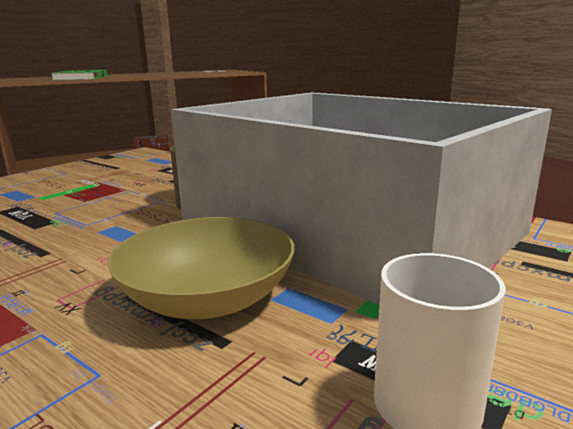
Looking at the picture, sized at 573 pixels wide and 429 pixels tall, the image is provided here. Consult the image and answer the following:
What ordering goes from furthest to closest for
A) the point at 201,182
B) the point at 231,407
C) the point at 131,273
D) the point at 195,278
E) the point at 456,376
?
the point at 201,182 → the point at 195,278 → the point at 131,273 → the point at 231,407 → the point at 456,376

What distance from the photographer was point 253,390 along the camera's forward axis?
0.351m

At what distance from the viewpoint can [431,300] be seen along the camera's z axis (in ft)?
1.138

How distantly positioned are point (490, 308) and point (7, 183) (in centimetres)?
94.7

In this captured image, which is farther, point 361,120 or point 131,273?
point 361,120

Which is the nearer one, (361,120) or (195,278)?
(195,278)

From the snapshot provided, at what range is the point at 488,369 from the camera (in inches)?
11.52

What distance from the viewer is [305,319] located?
441mm

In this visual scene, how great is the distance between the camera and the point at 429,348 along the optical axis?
10.95 inches

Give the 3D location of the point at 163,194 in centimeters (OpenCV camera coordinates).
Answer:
(-22.5, -3.7, 83.1)

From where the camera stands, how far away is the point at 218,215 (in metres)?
0.621

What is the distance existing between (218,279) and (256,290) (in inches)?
4.63

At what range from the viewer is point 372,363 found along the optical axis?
379mm

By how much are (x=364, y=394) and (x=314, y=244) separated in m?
0.194

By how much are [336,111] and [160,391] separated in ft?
1.885

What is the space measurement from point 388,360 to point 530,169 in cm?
38.5

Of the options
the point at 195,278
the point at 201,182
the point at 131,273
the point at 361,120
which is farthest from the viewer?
the point at 361,120

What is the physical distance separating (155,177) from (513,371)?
2.498ft

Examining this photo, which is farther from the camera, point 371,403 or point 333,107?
point 333,107

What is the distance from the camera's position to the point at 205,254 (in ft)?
1.782

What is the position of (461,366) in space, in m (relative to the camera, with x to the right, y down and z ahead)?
(0.108, 0.094, 0.279)

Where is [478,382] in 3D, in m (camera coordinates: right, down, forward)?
(0.122, 0.107, 0.289)

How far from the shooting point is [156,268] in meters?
0.509
